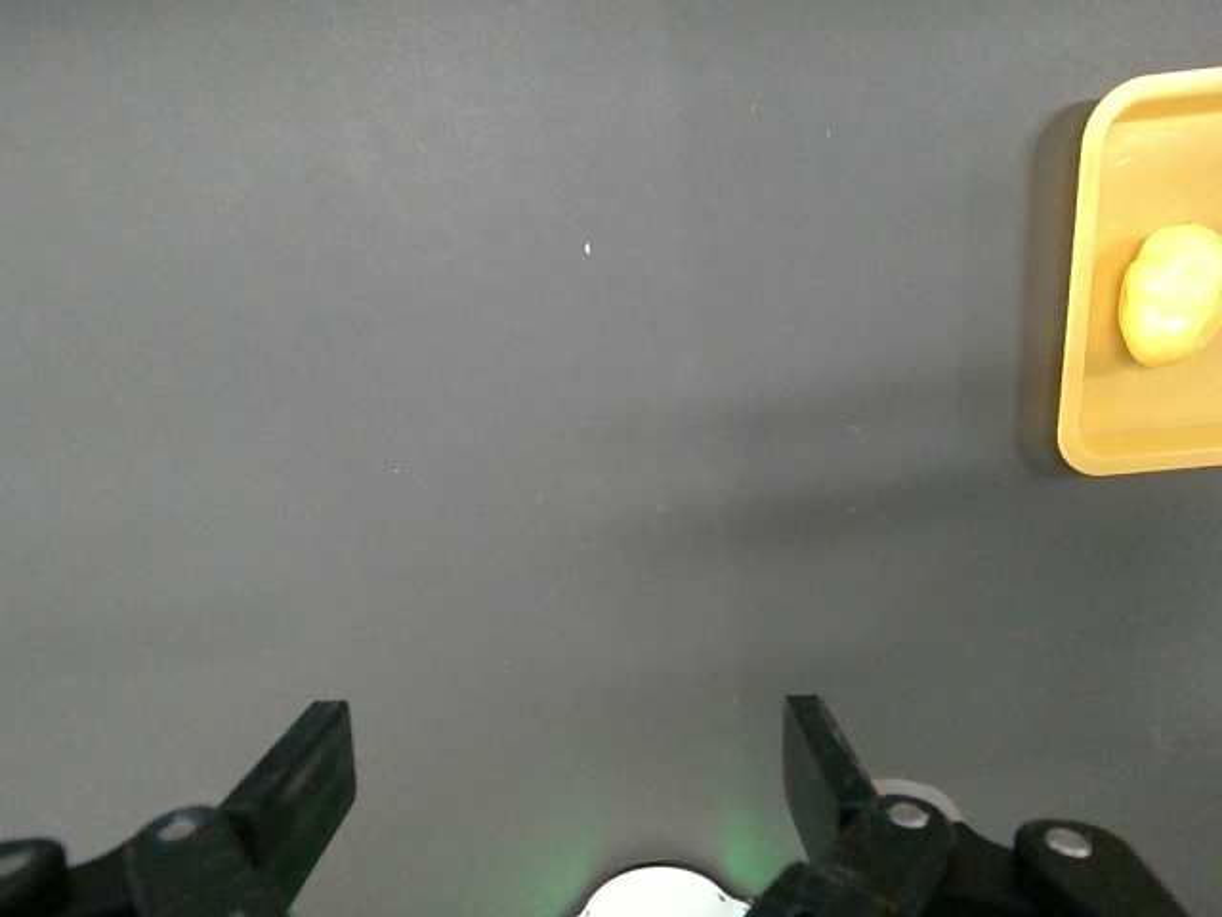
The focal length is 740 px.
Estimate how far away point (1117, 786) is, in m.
0.649
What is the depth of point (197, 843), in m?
0.101
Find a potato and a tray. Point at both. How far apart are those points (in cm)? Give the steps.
Potato: pixel (1169, 293), depth: about 47.8 cm
Tray: pixel (1089, 411), depth: about 54.4 cm
Difference across the image: about 7.3 cm
Depth difference = 54.4 - 47.8 = 6.6 cm
Total distance = sqrt(difference across the image^2 + depth difference^2) = sqrt(7.3^2 + 6.6^2) = 9.8 cm
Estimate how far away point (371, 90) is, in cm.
48.7
